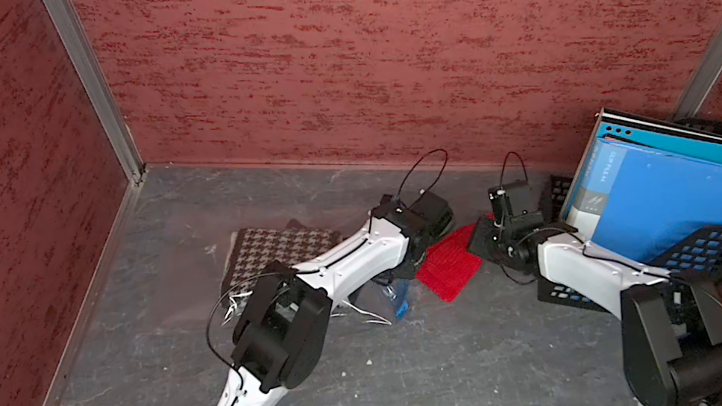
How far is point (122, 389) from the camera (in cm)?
90.6
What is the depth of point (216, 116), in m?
1.157
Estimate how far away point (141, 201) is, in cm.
117.6
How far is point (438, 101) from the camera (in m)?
1.112
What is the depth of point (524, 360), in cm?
94.7
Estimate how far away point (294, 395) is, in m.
0.899
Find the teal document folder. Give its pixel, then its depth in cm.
(611, 127), 87.6 cm
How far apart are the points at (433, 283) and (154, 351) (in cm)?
51.8
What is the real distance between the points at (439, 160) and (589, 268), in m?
0.662
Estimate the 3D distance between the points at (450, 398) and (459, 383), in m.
0.031
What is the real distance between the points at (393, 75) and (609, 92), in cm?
44.7
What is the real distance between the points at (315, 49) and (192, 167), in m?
0.428
